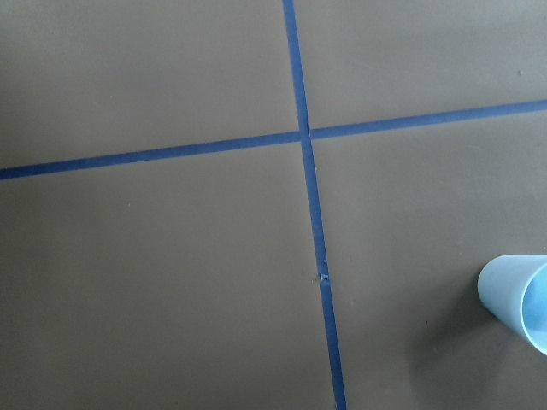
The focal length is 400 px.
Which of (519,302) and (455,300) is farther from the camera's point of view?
(455,300)

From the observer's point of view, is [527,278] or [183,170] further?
[183,170]

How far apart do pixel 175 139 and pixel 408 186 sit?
0.717 ft

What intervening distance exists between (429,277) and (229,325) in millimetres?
188

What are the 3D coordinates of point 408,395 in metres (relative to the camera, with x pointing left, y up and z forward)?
(-0.122, -0.172, 0.361)

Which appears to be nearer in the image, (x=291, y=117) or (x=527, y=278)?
(x=527, y=278)

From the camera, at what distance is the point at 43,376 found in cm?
36.0

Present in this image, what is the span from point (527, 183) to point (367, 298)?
18.2 cm

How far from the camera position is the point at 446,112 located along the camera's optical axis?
1.204ft

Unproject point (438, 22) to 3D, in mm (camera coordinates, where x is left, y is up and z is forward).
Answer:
(-152, 172, 368)

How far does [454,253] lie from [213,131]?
0.248 m

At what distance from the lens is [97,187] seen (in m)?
0.364

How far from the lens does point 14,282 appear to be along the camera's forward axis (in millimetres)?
362

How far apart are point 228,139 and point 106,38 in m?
0.147

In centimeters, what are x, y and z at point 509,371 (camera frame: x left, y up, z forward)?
(-21.6, -15.0, 36.2)

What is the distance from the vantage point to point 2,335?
36.0cm

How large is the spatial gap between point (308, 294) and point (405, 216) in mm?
114

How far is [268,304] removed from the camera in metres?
0.363

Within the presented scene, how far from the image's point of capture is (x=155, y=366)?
36.1 centimetres

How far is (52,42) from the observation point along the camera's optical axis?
1.201 ft

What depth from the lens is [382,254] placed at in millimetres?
364
